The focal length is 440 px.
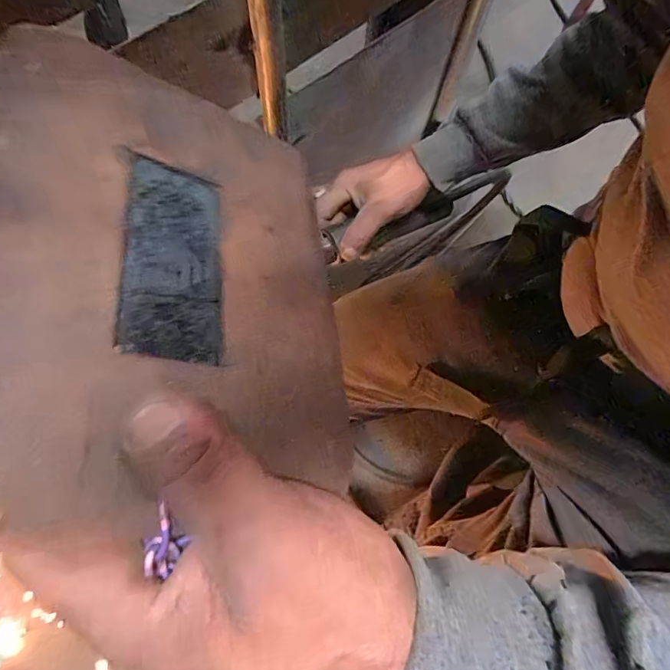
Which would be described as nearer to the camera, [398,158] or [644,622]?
[644,622]

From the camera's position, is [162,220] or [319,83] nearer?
[162,220]

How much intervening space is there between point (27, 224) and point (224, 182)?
3.74 inches

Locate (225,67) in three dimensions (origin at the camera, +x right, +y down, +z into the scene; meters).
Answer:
(-0.093, -0.227, 0.352)

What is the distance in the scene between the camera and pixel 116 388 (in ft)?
0.46

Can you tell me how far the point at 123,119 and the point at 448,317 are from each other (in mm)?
354

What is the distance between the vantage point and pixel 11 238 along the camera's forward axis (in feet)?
0.45

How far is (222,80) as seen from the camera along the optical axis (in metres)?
0.36

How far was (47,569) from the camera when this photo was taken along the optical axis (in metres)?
0.12

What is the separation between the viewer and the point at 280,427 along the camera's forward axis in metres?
0.18

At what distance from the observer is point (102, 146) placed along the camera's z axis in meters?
0.18

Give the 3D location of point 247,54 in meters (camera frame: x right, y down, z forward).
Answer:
(-0.075, -0.238, 0.352)

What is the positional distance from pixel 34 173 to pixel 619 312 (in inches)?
13.97

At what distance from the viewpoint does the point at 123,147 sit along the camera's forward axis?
18.2cm

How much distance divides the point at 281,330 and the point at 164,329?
5.2 cm

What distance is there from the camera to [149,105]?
7.96 inches

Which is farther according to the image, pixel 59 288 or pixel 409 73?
pixel 409 73

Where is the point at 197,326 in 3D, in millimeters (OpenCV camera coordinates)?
(-57, -4, 176)

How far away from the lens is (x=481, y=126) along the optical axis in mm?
420

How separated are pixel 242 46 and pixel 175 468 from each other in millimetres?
352

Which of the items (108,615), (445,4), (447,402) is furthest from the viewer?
(445,4)

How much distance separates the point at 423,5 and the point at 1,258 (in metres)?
0.55

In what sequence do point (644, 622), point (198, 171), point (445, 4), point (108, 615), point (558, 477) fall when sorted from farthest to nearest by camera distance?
point (445, 4), point (558, 477), point (198, 171), point (644, 622), point (108, 615)
